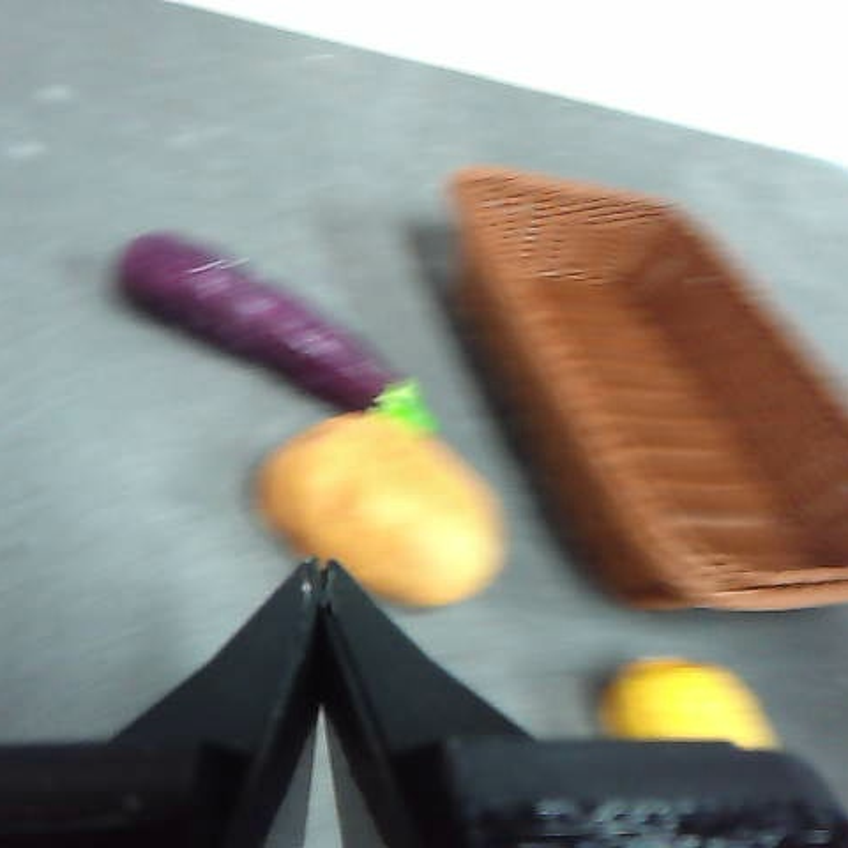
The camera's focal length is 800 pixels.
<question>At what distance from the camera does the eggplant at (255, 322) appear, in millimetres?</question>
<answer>370 mm</answer>
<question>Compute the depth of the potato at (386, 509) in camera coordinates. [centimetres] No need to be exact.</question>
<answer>28 cm</answer>
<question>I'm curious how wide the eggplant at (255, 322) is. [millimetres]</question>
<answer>40 mm</answer>
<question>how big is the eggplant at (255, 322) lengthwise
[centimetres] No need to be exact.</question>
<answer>14 cm</answer>
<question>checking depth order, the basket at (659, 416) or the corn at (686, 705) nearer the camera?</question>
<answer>the corn</answer>
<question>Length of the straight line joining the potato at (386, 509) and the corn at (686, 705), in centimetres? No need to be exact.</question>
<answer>13 cm</answer>
